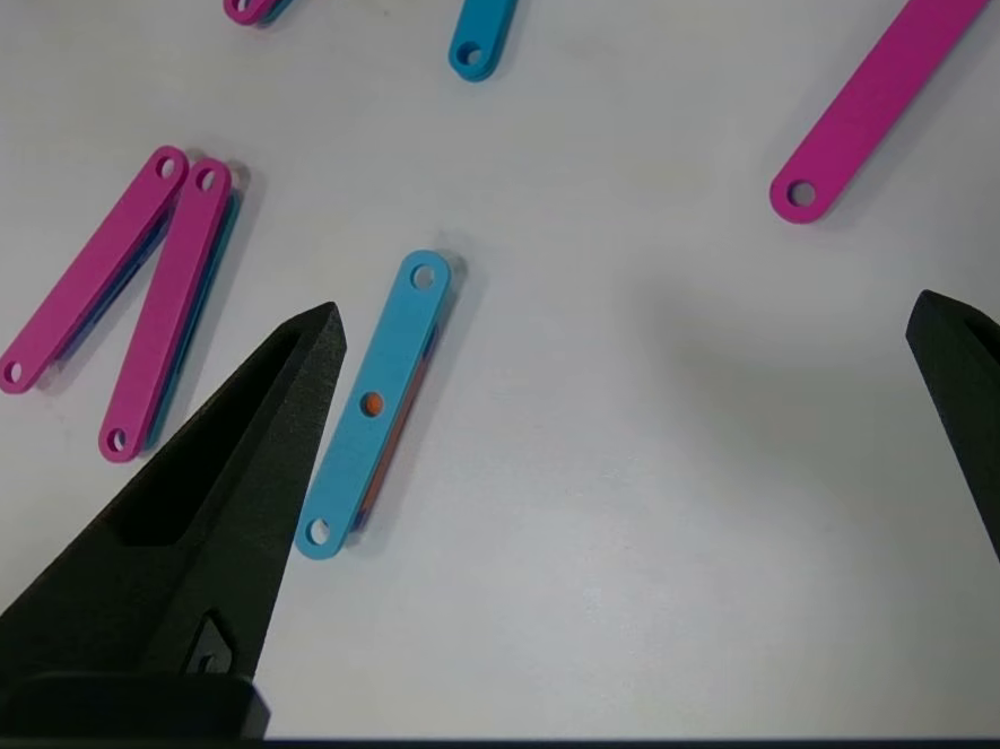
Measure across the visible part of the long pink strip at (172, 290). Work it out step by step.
Actual size ~ 12.8 cm
Opposite edges: (114, 460), (217, 161)
Size in pixels = sqrt((217 - 114)**2 + (460 - 161)**2) = 316 px
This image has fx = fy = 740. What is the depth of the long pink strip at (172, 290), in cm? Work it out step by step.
Depth = focal length * actual size / size in pixels = 740 * 12.8 / 316 = 30.0 cm
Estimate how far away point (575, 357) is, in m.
0.261
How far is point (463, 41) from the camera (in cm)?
27.8
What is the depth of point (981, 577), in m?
0.220
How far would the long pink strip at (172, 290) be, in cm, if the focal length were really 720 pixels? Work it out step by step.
Depth = focal length * actual size / size in pixels = 720 * 12.8 / 316 = 29.2 cm
